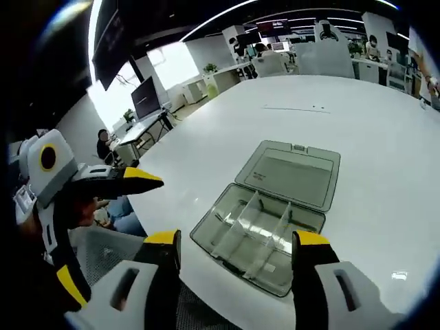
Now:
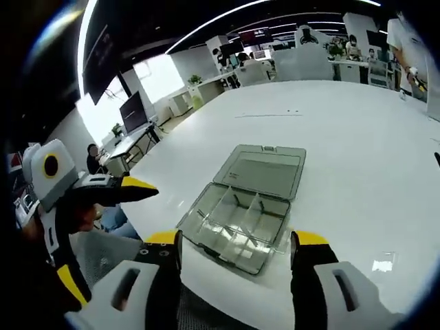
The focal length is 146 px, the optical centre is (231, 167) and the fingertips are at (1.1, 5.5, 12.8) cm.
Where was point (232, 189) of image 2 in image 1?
[258, 194]
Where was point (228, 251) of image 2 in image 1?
[249, 264]
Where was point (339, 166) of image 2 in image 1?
[370, 175]
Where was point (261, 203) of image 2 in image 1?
[291, 212]
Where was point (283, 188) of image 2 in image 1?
[315, 196]
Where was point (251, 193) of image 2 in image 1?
[279, 200]
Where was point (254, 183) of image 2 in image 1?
[282, 187]
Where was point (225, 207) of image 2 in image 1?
[248, 213]
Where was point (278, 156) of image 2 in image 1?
[309, 158]
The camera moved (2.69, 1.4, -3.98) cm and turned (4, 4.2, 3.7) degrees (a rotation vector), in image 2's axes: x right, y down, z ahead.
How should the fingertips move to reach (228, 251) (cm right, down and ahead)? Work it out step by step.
Match in image 1: (249, 264)
Lens distortion: too large to triangulate
Depth ≈ 17.6 cm
Right of the camera ≈ -0.4 cm
Down from the camera ≈ 11.4 cm
Offset = (right, down, depth) - fingertips = (-0.4, 11.4, 17.6) - (1.1, 5.5, 12.8) = (-1.5, 5.9, 4.8) cm
Between the fingers? no
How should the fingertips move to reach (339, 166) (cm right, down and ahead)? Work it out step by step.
Match in image 1: (370, 175)
Lens distortion: too large to triangulate
Depth ≈ 24.8 cm
Right of the camera ≈ 23.2 cm
Down from the camera ≈ -0.2 cm
Offset = (right, down, depth) - fingertips = (23.2, -0.2, 24.8) - (1.1, 5.5, 12.8) = (22.1, -5.7, 12.0) cm
Between the fingers? no
